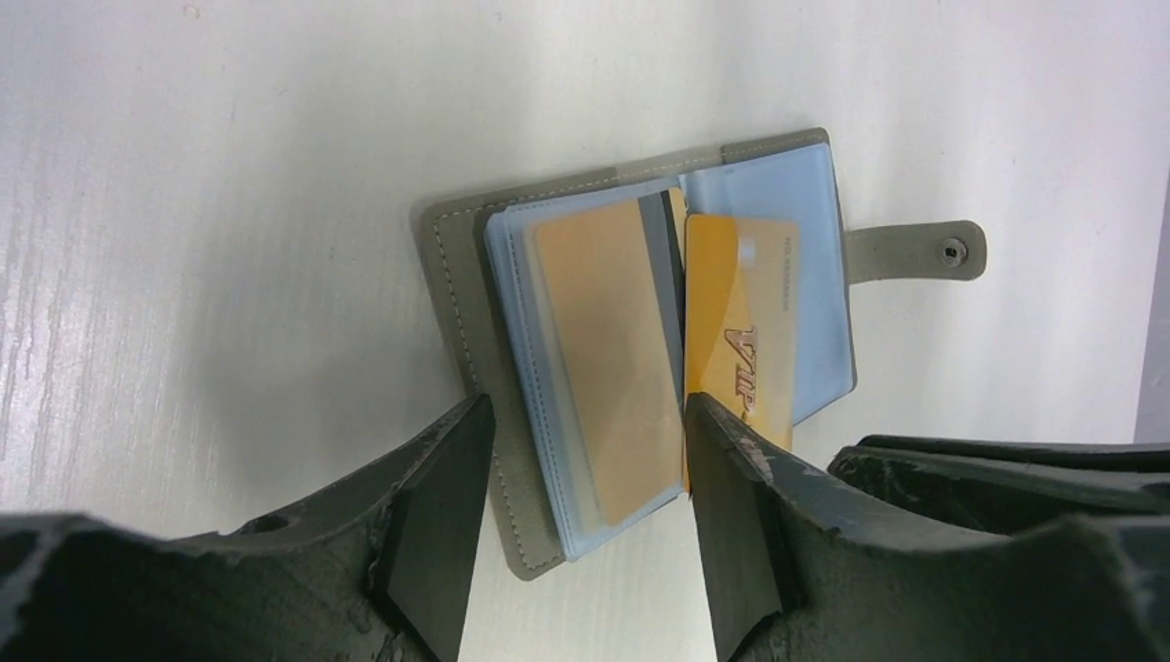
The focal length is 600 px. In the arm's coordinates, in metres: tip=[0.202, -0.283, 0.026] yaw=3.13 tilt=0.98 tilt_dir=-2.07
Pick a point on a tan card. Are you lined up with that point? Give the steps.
Tan card: at (600, 346)
Spot straight below the gripper: (561, 400)
Offset right in the picture ≈ 0.012 m
Offset up in the picture ≈ 0.014 m
Picture right, in the arm's axes = (cos(yaw), sin(yaw)) = (cos(3.13), sin(3.13)) = (-1.000, 0.012)
Picture up, in the arm's axes = (-sin(yaw), cos(yaw)) = (-0.012, -1.000)
Move = offset right × picture right + offset up × picture up = 0.012 × (-1.000, 0.012) + 0.014 × (-0.012, -1.000) = (-0.012, -0.014) m
Goal = tip + move = (0.202, -0.283) + (-0.012, -0.014) = (0.190, -0.297) m
Length of the move = √((-0.012)² + (-0.014)²) = 0.018 m
Lined up (within 0.02 m)? 0.018 < 0.02, so yes
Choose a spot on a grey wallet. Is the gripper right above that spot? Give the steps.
Grey wallet: at (461, 290)
Spot straight below the gripper: (561, 400)
Offset right in the picture ≈ -0.023 m
Offset up in the picture ≈ 0.030 m
Picture right, in the arm's axes = (cos(yaw), sin(yaw)) = (cos(3.13), sin(3.13)) = (-1.000, 0.012)
Picture up, in the arm's axes = (-sin(yaw), cos(yaw)) = (-0.012, -1.000)
Move = offset right × picture right + offset up × picture up = -0.023 × (-1.000, 0.012) + 0.030 × (-0.012, -1.000) = (0.023, -0.030) m
Goal = tip + move = (0.202, -0.283) + (0.023, -0.030) = (0.225, -0.313) m
Length of the move = √(0.023² + (-0.030)²) = 0.038 m
Lined up (within 0.02 m)? 0.038 ≥ 0.02, so no
